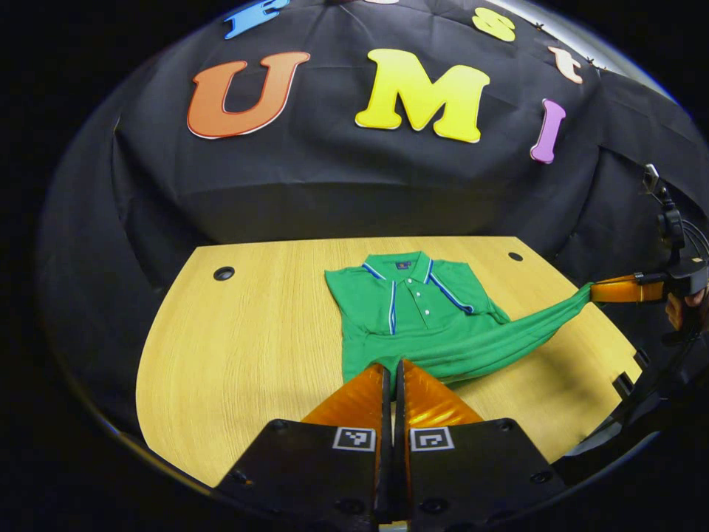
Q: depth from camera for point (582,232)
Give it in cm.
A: approximately 65 centimetres
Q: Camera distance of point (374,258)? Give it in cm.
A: approximately 54 centimetres
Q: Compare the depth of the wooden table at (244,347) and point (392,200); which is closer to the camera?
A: the wooden table at (244,347)
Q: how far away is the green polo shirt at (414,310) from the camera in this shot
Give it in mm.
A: approximately 399 millimetres
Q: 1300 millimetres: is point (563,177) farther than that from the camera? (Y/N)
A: N
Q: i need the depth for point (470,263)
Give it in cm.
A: approximately 55 centimetres
